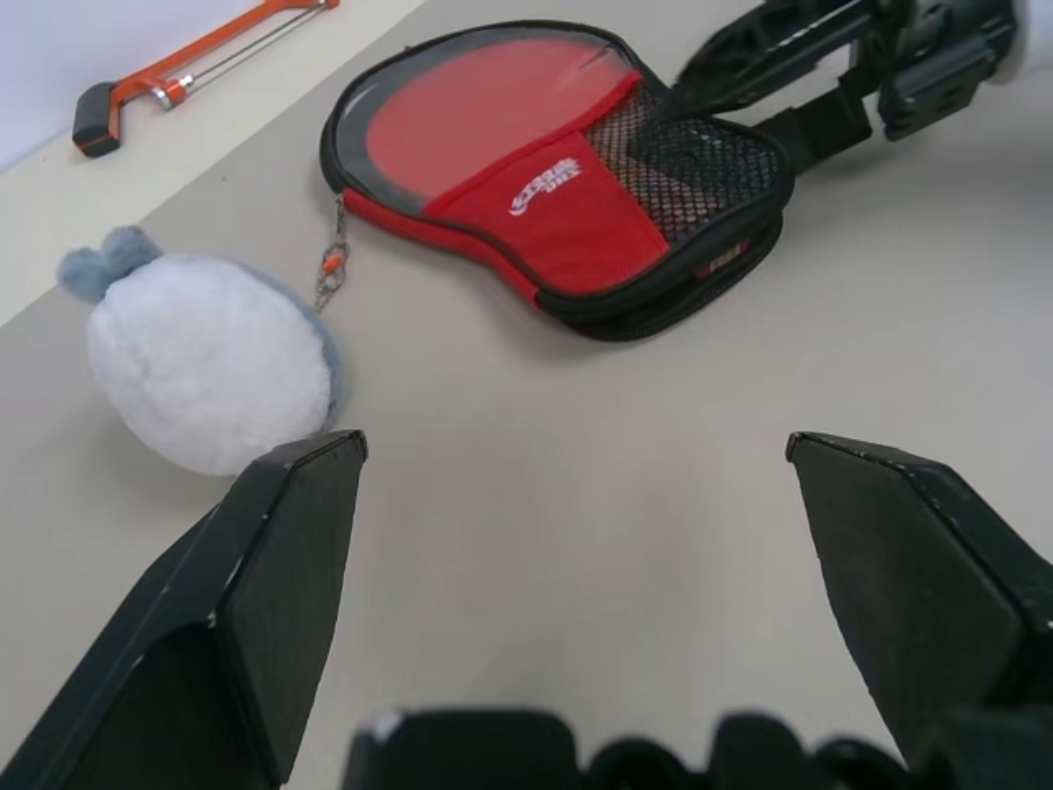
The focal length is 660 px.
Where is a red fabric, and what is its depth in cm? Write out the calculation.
Position in the image: (487, 102)
Edge pixels: (375, 164), (596, 45)
Size in pixels = √((596 − 375)² + (164 − 45)²) = 251 px
Real size ≈ 15.1 cm
Depth = focal length × real size / size in pixels = 660 × 15.1 / 251 = 39.7 cm
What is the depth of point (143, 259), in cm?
22.2
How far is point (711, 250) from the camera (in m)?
0.257
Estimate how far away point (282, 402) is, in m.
0.228
